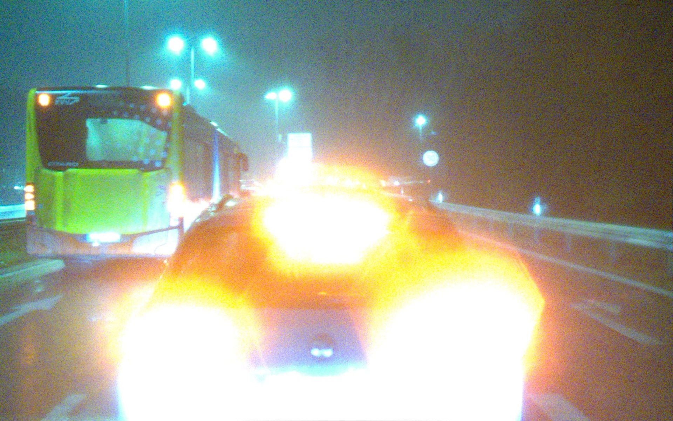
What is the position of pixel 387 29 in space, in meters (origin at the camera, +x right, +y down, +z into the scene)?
(0.21, -0.69, 4.70)

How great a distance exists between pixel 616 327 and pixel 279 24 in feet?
30.7

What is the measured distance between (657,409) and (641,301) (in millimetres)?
8183

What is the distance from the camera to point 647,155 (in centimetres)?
3532

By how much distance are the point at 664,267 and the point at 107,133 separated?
37.0 feet

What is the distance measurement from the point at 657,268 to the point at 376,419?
19.3 m

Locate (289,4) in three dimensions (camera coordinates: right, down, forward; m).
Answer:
(-0.18, -0.79, 4.73)

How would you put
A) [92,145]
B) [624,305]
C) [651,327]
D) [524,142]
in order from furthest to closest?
[524,142] > [92,145] > [624,305] > [651,327]

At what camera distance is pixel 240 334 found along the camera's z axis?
4689 mm

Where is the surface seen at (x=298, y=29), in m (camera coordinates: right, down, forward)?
(-0.15, -0.74, 5.03)

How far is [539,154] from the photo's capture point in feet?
190

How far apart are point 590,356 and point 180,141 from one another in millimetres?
9241

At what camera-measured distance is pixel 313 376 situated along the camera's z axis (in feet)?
15.4

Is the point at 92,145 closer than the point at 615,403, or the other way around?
the point at 615,403

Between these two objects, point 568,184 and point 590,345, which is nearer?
point 590,345

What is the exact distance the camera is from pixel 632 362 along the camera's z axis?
1065cm

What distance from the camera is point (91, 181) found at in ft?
61.2

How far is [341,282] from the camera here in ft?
15.6

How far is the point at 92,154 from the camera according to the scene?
1867 centimetres

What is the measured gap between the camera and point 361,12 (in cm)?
477

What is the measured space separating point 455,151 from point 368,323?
56326 mm

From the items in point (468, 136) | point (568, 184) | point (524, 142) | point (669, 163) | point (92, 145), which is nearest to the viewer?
point (92, 145)

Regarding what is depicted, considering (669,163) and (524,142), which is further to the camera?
(524,142)
